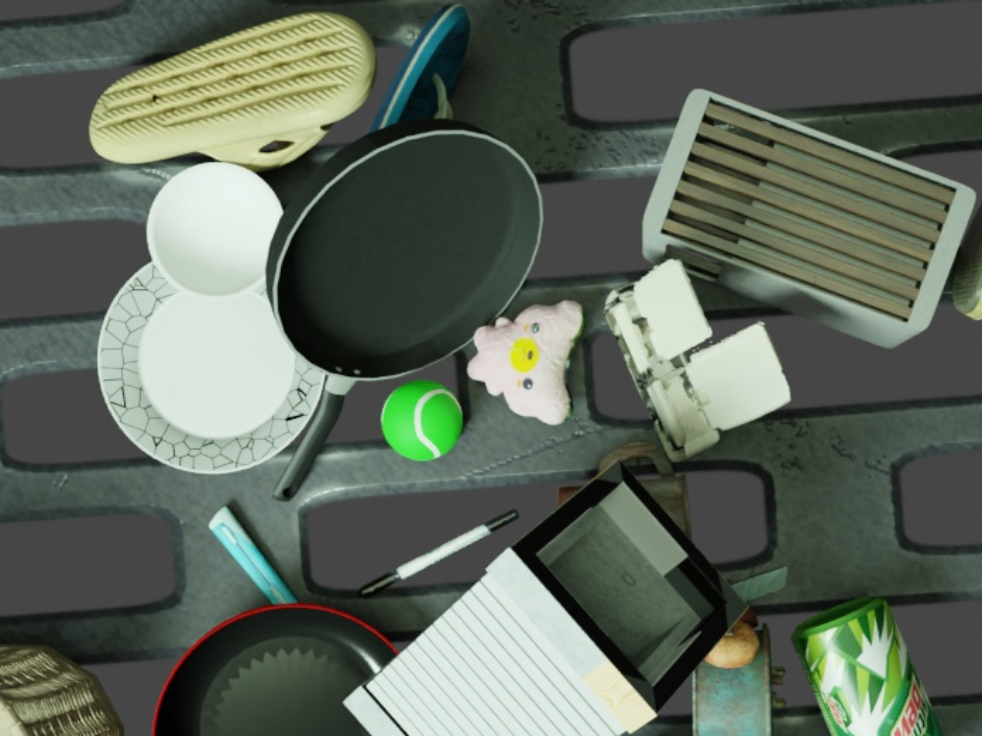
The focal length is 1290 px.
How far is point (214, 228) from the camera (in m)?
1.028
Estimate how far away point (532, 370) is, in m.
1.036
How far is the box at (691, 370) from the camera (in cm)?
100.1
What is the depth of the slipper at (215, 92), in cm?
105.0
